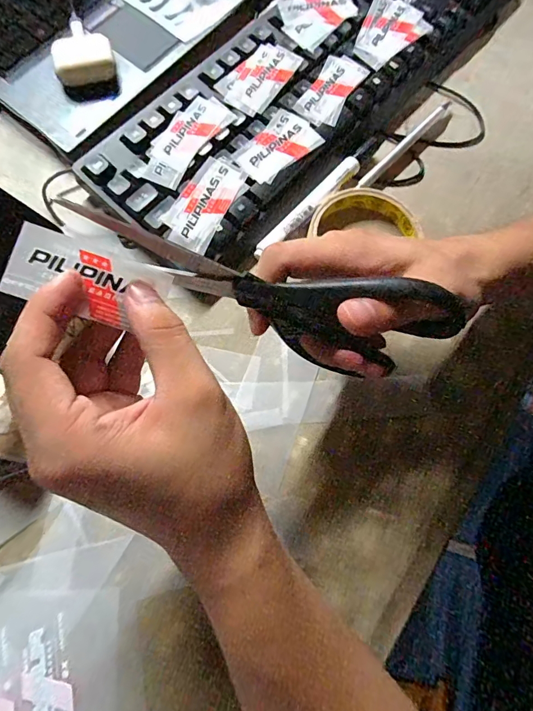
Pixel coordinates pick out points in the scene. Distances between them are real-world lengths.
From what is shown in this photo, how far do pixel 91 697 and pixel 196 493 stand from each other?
0.182 metres

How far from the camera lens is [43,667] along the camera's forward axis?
258 mm

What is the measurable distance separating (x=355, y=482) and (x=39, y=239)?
0.245 metres

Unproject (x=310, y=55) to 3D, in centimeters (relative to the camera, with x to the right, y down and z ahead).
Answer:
(3.7, -25.5, 35.4)

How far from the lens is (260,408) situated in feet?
1.034

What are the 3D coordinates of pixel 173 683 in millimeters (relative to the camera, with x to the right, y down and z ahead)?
(-55, 191, 266)

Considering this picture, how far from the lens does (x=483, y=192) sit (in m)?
0.380

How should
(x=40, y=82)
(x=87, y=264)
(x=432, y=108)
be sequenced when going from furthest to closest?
1. (x=432, y=108)
2. (x=40, y=82)
3. (x=87, y=264)

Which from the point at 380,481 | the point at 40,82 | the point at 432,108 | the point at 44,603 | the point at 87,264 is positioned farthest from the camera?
the point at 432,108

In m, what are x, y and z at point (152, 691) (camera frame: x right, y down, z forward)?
(-0.067, 0.193, 0.263)

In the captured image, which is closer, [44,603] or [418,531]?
[44,603]

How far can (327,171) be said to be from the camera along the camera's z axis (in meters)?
0.344

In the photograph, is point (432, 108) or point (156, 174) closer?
point (156, 174)

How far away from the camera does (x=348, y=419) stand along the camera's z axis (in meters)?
0.319

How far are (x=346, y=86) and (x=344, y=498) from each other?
0.323m

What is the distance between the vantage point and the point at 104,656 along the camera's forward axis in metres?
0.264

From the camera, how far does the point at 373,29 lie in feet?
1.198

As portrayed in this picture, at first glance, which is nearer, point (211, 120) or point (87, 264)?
point (87, 264)

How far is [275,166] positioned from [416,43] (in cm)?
18.3

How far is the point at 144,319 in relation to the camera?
6.93 inches

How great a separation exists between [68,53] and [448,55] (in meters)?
0.335

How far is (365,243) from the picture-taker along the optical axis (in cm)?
22.1

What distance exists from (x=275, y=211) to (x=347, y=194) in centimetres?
6.1
